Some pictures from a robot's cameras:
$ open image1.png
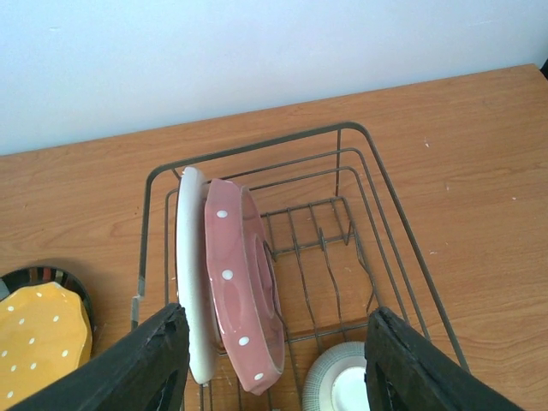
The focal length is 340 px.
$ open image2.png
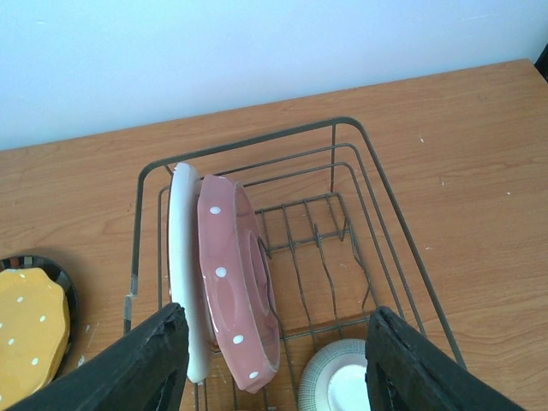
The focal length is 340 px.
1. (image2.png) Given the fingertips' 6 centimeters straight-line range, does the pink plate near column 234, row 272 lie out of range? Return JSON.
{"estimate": true}
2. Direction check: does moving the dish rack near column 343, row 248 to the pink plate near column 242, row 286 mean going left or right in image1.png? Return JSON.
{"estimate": "left"}
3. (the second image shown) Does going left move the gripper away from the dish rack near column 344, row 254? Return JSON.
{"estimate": true}
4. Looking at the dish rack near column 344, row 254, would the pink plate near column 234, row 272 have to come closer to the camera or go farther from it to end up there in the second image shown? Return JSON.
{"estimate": "farther"}
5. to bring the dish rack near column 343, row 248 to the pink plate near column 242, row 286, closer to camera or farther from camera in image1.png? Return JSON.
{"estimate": "closer"}
